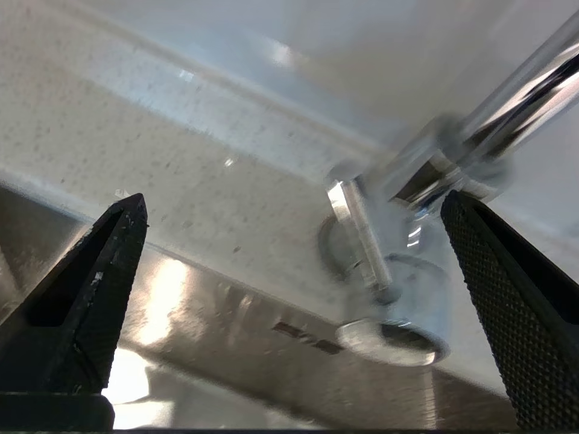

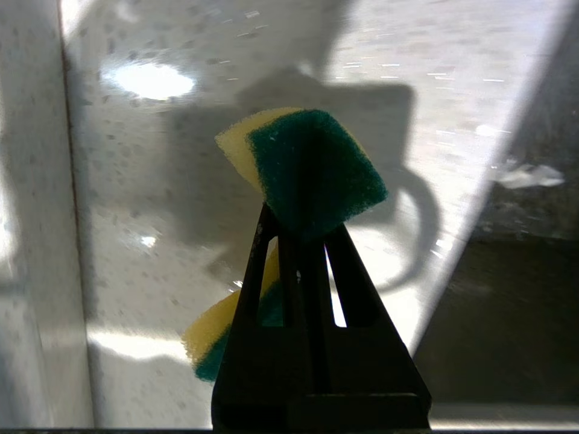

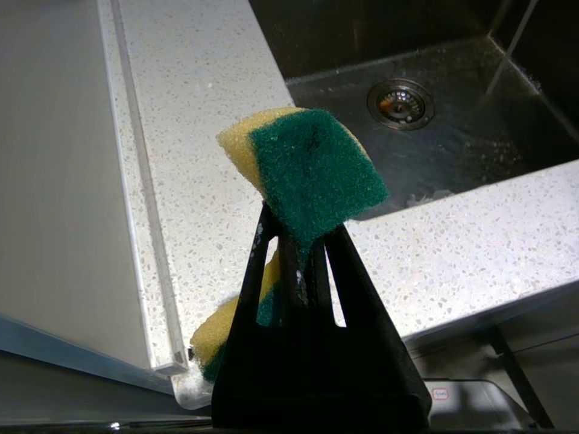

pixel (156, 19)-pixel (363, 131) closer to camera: pixel (156, 19)
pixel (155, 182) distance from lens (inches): 13.2
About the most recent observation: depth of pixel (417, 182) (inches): 24.4
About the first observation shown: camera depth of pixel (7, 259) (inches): 10.9
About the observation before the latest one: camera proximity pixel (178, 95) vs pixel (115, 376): pixel (178, 95)
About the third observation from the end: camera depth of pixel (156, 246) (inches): 8.8
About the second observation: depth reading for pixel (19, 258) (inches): 4.1
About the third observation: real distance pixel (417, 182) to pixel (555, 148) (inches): 9.3
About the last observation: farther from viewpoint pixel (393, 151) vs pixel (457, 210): pixel (393, 151)
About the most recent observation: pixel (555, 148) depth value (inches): 25.7
